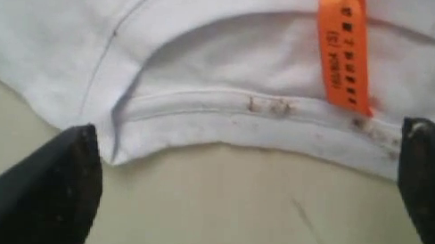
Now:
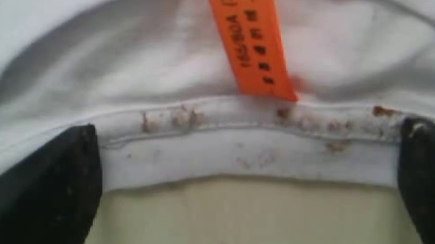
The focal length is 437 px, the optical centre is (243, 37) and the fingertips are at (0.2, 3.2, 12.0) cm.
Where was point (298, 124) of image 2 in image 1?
[368, 134]
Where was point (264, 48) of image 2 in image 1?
[353, 79]
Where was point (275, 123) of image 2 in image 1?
[350, 128]
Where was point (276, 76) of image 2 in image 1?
[359, 98]
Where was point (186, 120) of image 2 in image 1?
[282, 110]
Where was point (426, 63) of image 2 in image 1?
out of view
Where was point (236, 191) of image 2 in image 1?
[309, 167]
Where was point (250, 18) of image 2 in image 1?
[347, 57]
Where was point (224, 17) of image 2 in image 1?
[327, 53]
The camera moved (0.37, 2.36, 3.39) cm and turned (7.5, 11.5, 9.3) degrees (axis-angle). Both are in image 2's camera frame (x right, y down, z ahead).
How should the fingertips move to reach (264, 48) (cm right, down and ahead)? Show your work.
Match in image 1: (353, 79)
Lens distortion: small
Without the rotation = (353, 79) rotated by (-7.5, -11.5, -9.3) degrees = (274, 124)
Parallax in y = 124 - 48 = 76 px
Pixels from centre = 124 - 37 = 87 px
Depth = (focal length * move down - pixels from centre * move ahead) / parallax = (437 * 2.36 - 87 * 3.39) / 76 = (1031.32 - 294.93) / 76 = 736.39 / 76 = 9.7 cm
Right of the camera = (x - centre x) * depth / focal length = (264 - 243) * 9.7 / 437 = 0.5 cm
Down from the camera = (y - centre y) * depth / focal length = (48 - 37) * 9.7 / 437 = 0.2 cm
From the fingertips = (right, down, depth) - fingertips = (0.5, 0.2, 9.7) - (0.2, 3.2, 12.0) = (0.3, -3.0, -2.3) cm
Between the fingers? no
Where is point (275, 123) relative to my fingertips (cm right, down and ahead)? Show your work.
Match in image 1: (350, 128)
Lens distortion: small
Without the rotation = (350, 128) rotated by (-7.5, -11.5, -9.3) degrees = (280, 174)
Parallax in y = 174 - 123 = 51 px
Pixels from centre = 174 - 37 = 137 px
Depth = (focal length * move down - pixels from centre * move ahead) / parallax = (437 * 2.36 - 137 * 3.39) / 51 = (1031.32 - 464.43) / 51 = 566.89 / 51 = 11.1 cm
Right of the camera = (x - centre x) * depth / focal length = (275 - 243) * 11.1 / 437 = 0.8 cm
Down from the camera = (y - centre y) * depth / focal length = (123 - 37) * 11.1 / 437 = 2.2 cm
From the fingertips = (right, down, depth) - fingertips = (0.8, 2.2, 11.1) - (0.2, 3.2, 12.0) = (0.6, -1.0, -0.9) cm
Between the fingers? maybe
